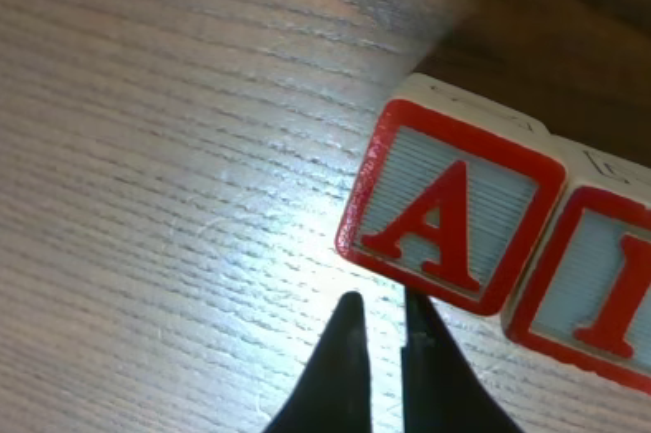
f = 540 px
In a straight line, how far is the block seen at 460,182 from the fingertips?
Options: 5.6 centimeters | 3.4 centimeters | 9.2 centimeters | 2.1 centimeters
3.4 centimeters
